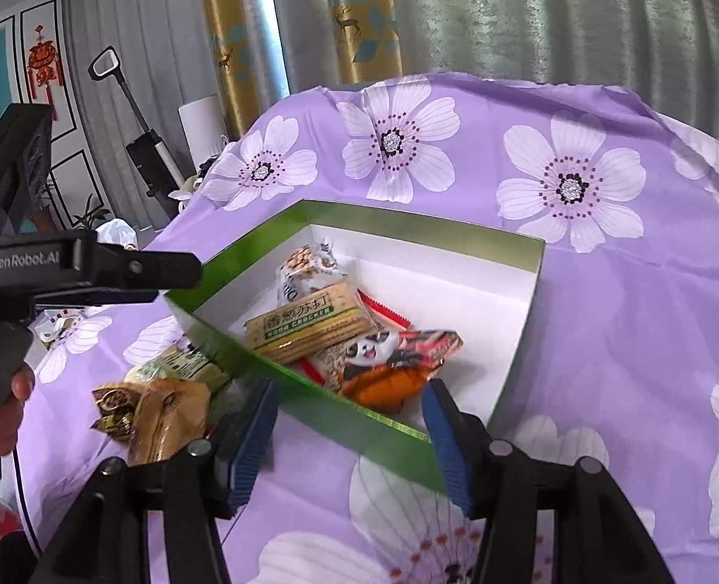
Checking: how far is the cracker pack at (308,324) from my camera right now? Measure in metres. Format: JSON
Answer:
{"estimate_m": 0.249}
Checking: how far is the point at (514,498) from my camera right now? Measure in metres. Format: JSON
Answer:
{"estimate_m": 0.054}
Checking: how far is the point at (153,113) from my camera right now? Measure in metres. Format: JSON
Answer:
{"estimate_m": 1.182}
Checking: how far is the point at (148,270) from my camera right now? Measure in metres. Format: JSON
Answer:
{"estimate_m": 0.116}
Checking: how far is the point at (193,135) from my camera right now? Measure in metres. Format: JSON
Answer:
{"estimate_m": 0.957}
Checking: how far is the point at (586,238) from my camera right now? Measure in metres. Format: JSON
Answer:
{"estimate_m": 0.334}
